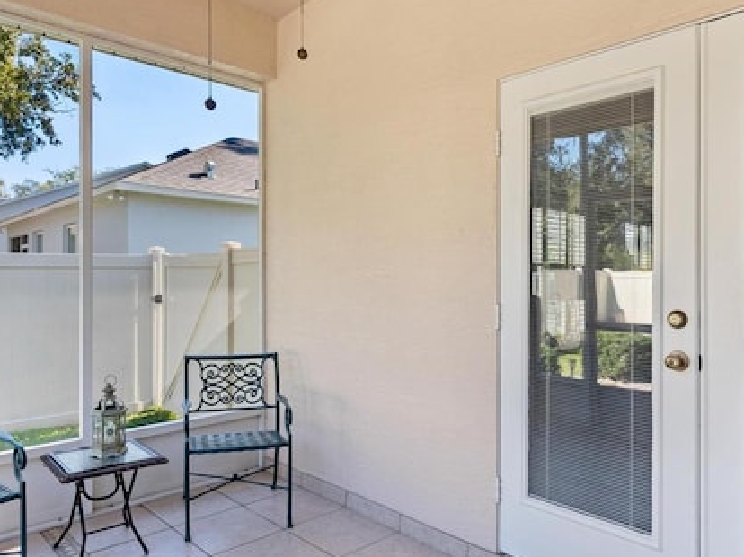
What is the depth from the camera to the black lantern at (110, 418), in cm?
260.9
